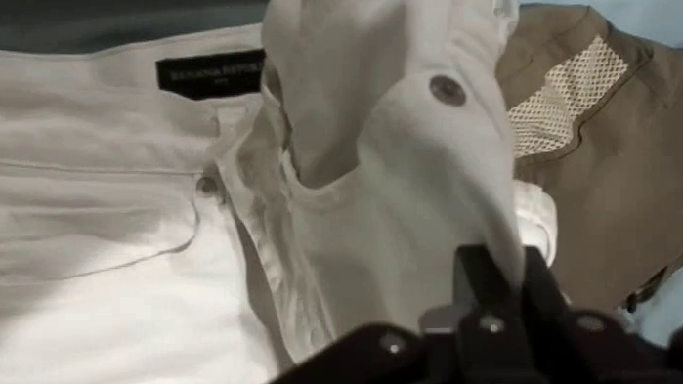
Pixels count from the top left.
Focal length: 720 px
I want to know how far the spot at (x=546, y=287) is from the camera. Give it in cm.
14.5
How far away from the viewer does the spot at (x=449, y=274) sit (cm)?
17.2
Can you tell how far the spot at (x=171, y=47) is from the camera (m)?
0.335
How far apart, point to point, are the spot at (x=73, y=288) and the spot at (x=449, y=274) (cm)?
19.9
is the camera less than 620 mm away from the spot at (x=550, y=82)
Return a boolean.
True
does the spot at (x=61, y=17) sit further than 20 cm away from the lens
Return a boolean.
True
